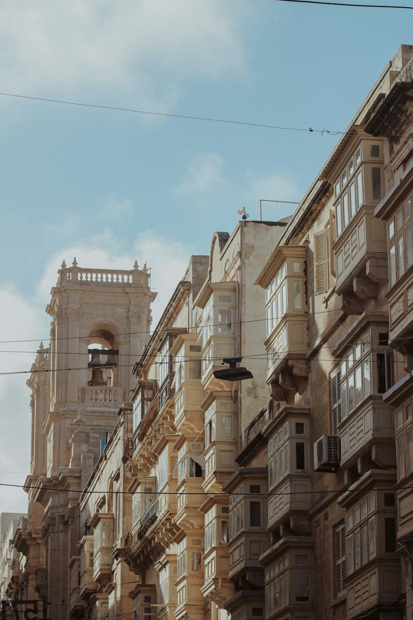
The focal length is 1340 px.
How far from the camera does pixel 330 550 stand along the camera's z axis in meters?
28.5

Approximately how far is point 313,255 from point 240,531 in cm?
760

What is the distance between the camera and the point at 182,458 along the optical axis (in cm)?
4340

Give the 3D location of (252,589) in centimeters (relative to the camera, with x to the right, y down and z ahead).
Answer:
(116, 704, 3391)

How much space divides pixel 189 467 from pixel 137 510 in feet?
35.5

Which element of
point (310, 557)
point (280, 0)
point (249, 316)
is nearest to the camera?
point (280, 0)

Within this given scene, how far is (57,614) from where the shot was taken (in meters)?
76.8

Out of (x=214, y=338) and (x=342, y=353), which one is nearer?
(x=342, y=353)

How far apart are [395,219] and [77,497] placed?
55.1 metres

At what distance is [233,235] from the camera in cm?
4099

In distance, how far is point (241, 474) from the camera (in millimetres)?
34268

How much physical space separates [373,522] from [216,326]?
15.2 metres

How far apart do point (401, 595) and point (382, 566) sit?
63 cm

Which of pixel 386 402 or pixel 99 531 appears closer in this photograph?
pixel 386 402

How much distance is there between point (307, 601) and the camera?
29.4 m

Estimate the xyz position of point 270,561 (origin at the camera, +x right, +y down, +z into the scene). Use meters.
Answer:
(1.48, 5.85, 31.34)

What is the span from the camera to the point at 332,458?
27.3 m

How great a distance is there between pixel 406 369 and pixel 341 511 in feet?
16.8

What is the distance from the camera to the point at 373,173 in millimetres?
26448

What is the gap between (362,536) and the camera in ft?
83.8

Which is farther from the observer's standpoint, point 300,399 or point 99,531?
point 99,531

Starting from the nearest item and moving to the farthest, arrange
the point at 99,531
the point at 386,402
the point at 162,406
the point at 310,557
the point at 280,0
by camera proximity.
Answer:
the point at 280,0 < the point at 386,402 < the point at 310,557 < the point at 162,406 < the point at 99,531

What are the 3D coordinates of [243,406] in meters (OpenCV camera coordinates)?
(1.05, 2.73, 38.17)
